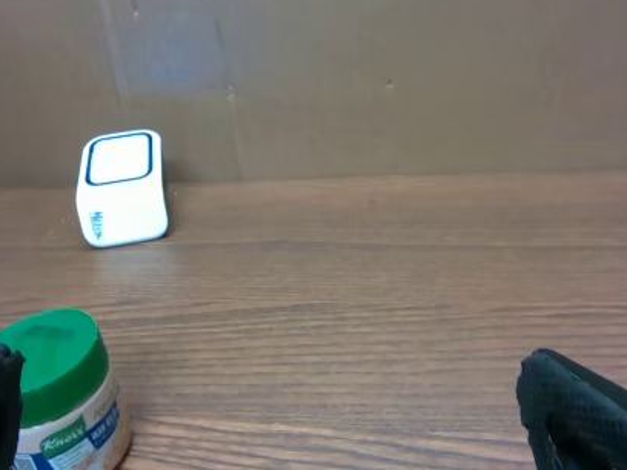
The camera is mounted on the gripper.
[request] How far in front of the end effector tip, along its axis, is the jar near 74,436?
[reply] approximately 109 mm
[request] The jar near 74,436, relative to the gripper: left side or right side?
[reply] left
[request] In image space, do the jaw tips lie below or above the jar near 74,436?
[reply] above
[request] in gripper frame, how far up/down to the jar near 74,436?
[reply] down 153 mm
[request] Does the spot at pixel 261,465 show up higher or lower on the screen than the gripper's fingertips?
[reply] lower
